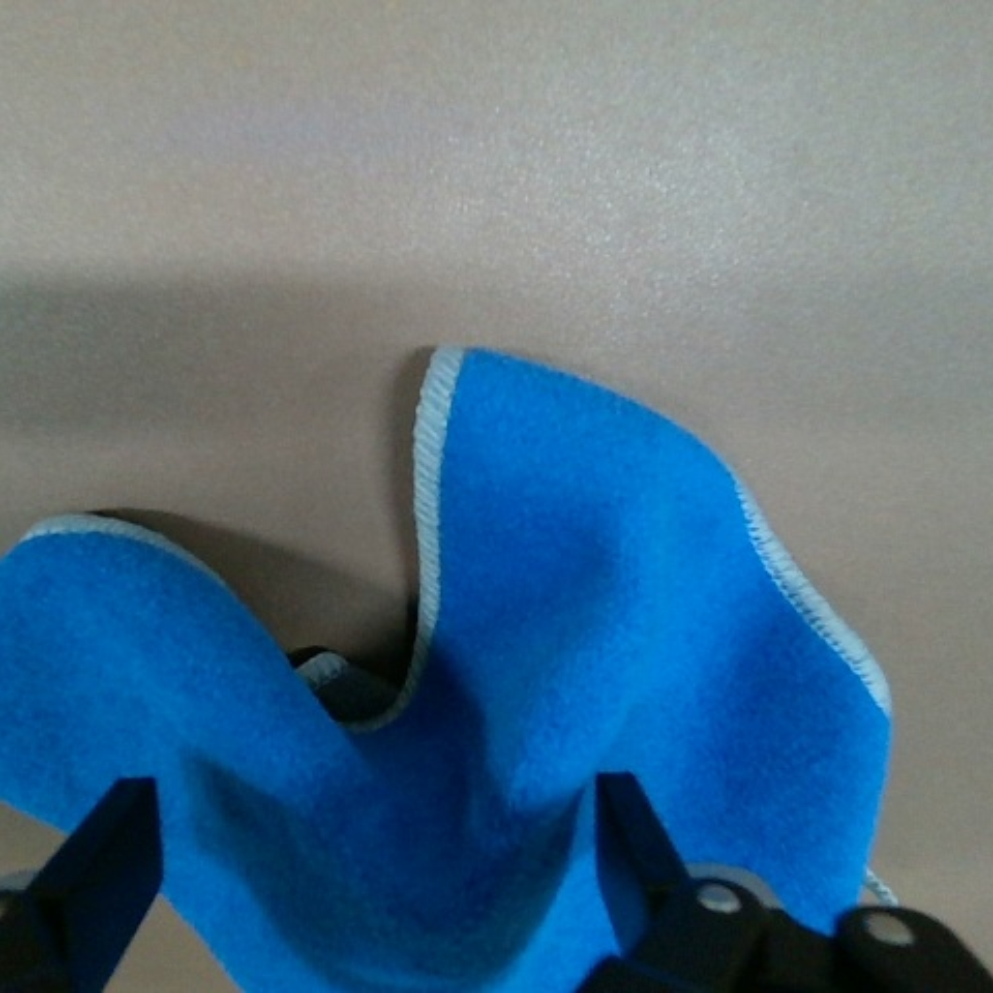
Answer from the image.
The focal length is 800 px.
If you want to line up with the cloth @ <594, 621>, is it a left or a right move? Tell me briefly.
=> Should be right.
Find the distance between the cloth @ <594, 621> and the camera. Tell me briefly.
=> 5.5 inches or so.
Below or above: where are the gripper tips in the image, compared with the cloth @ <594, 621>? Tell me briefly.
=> In the image, the gripper tips are below the cloth @ <594, 621>.
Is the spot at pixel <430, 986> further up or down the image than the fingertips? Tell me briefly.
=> In the image, the spot at pixel <430, 986> appears further down.
